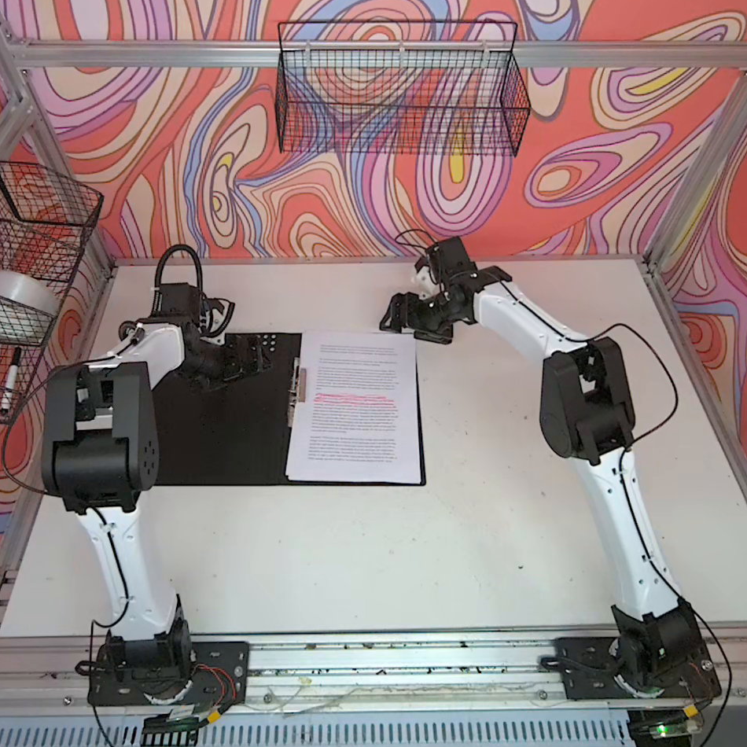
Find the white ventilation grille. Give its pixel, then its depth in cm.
(590, 735), 71.0 cm
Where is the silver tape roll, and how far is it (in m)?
(18, 306), 0.713 m
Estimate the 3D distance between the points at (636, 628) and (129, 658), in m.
0.58
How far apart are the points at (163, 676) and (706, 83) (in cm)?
120.4
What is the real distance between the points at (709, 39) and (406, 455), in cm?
83.3
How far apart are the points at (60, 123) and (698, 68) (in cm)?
110.4
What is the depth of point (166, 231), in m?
1.22
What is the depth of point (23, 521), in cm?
91.2
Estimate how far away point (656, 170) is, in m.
1.12
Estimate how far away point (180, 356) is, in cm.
74.9
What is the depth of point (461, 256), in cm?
90.6
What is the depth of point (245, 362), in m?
0.92
